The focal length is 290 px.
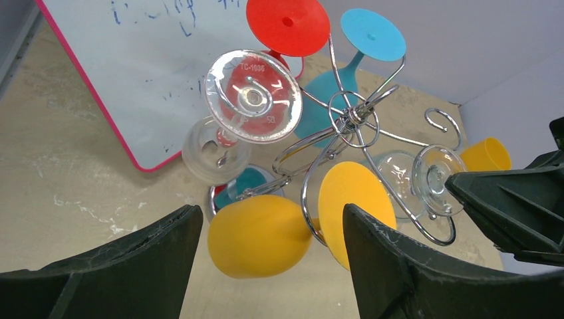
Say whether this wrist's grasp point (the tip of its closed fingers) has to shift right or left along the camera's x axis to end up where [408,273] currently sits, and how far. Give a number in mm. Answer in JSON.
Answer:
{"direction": "right", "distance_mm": 38}

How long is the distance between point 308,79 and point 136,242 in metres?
0.669

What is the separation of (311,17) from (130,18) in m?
0.243

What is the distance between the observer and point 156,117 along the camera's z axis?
41.9 cm

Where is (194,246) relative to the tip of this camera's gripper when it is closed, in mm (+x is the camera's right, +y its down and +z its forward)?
(-36, 16, -12)

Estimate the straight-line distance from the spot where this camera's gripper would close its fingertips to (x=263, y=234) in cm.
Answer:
10.2

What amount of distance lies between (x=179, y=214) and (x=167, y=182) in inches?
15.21

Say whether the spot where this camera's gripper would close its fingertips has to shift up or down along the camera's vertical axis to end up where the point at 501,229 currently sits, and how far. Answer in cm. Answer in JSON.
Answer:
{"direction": "down", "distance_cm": 2.7}

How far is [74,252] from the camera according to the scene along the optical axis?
38.9 centimetres

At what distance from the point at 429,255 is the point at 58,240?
47.5 cm

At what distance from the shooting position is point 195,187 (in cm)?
49.3

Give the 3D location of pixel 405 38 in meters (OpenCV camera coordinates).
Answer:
(0.304, -0.316, 0.723)

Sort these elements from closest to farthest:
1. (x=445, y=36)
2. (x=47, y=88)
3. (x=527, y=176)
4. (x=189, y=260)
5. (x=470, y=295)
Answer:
(x=470, y=295)
(x=189, y=260)
(x=527, y=176)
(x=47, y=88)
(x=445, y=36)

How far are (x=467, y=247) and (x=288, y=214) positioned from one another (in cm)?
68.3

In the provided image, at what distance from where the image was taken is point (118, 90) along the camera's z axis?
367 millimetres

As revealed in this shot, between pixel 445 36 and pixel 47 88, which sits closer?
pixel 47 88

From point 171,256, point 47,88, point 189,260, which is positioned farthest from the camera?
point 47,88

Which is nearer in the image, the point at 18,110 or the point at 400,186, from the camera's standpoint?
the point at 400,186

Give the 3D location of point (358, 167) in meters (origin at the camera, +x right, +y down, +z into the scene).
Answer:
(0.050, 0.004, 0.198)

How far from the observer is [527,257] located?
22.0 centimetres

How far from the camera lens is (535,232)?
0.646ft

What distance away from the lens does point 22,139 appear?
1.354ft

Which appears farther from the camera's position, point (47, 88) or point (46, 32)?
point (46, 32)

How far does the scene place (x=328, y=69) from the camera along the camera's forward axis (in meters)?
0.755

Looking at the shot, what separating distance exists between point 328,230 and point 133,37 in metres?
0.350

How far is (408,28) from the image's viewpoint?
2.293 feet

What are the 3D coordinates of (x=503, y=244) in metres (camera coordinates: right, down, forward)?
(0.177, 0.067, 0.230)
